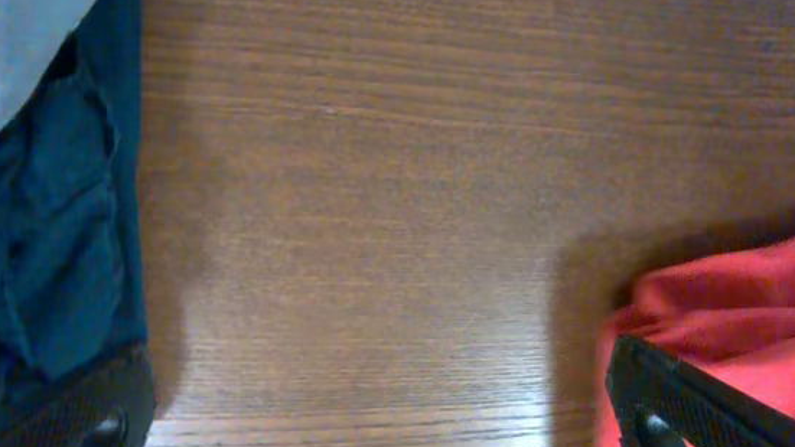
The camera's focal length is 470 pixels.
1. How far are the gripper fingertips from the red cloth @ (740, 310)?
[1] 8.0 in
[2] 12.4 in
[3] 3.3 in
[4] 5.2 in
1
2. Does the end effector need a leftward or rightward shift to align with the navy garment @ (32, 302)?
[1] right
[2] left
2
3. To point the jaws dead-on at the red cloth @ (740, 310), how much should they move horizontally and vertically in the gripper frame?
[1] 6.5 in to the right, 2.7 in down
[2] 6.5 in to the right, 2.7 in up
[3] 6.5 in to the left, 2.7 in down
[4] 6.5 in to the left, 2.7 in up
1
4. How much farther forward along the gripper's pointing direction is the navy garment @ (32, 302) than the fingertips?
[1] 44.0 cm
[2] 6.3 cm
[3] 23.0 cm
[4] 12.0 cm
2
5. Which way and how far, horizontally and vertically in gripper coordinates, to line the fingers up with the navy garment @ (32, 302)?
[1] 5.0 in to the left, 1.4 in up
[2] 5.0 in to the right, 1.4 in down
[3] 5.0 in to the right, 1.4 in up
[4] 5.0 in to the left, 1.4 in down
4
